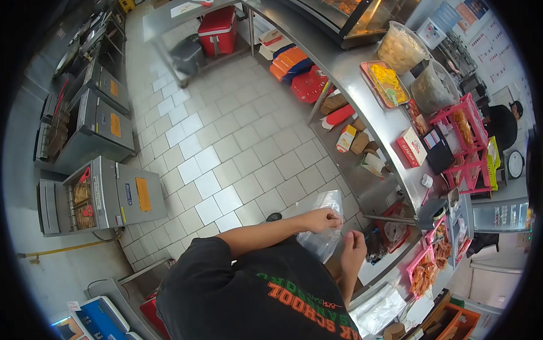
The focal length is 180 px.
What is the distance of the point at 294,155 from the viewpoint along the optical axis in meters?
1.45

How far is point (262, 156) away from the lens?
145.8 centimetres

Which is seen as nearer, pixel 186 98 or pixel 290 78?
pixel 290 78

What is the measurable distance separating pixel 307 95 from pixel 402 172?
96.0 centimetres

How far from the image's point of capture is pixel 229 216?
1.36m

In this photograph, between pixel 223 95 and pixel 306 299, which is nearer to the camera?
pixel 306 299

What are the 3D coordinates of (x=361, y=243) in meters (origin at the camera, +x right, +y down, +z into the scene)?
(0.244, 0.200, 0.401)

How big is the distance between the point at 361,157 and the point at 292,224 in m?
1.17

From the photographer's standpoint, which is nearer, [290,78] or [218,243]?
[218,243]

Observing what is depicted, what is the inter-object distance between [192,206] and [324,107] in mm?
1364

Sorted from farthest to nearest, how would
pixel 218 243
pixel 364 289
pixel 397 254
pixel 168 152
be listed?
1. pixel 168 152
2. pixel 397 254
3. pixel 364 289
4. pixel 218 243

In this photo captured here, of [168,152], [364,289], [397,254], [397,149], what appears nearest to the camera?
[364,289]

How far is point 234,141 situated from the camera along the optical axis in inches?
57.38

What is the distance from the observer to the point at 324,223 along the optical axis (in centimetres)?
42.9

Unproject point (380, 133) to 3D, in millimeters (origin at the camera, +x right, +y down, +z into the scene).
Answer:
(503, -171, 691)

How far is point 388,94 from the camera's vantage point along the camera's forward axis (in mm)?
687

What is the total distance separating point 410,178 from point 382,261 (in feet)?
2.70

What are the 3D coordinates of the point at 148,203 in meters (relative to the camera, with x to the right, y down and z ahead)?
(-0.839, 0.230, 0.969)

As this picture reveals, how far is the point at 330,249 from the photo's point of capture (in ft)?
1.46

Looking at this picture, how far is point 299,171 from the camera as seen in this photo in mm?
1441

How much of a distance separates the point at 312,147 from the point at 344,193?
0.48 m

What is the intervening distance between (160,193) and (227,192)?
1.904 ft

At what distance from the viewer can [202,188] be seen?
4.574 ft
